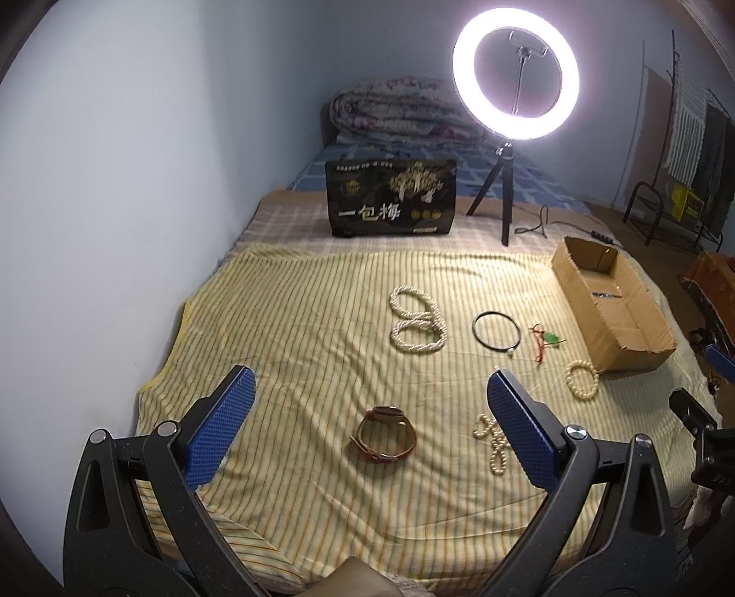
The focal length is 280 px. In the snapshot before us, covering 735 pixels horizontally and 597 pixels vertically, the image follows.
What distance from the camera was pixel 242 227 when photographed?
0.56m

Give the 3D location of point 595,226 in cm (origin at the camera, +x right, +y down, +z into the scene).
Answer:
(66.2, -18.5, 61.5)

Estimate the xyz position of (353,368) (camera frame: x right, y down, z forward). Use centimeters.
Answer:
(-1.6, 9.1, 31.8)

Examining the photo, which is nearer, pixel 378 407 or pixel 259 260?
pixel 378 407

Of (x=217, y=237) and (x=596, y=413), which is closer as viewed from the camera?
(x=596, y=413)

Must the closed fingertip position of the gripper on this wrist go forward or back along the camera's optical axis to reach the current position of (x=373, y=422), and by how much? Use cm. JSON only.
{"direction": "forward", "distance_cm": 13.8}

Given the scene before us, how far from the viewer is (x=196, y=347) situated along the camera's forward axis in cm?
32.7

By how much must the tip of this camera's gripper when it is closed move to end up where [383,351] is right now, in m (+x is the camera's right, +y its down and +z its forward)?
(0.019, 0.039, 0.204)

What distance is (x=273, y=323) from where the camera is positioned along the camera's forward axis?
36.2 cm

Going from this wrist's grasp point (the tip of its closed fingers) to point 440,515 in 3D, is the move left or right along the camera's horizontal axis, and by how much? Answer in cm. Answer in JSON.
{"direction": "right", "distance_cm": 6.7}

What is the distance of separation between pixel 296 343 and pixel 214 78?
476 millimetres

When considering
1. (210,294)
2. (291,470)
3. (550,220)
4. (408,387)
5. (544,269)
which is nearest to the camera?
(291,470)

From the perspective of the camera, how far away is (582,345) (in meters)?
0.32

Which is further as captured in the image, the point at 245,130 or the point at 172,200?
the point at 245,130

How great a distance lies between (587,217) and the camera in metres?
0.65

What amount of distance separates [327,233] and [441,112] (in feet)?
2.98

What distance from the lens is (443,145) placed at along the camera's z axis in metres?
1.13

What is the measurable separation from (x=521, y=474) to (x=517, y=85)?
22.69 inches

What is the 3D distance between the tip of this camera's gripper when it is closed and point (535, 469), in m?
0.09

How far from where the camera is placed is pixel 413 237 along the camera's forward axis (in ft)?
1.74

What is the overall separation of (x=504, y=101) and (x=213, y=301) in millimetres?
592

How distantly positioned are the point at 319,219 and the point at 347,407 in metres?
0.41

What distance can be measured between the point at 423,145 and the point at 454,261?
895 millimetres

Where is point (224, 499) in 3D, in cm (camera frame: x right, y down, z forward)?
(-14.0, 20.4, 19.3)

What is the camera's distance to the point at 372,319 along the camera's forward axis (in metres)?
0.37

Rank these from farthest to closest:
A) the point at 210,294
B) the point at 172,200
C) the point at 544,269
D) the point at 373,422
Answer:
1. the point at 544,269
2. the point at 210,294
3. the point at 172,200
4. the point at 373,422

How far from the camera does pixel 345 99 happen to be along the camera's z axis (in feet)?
3.28
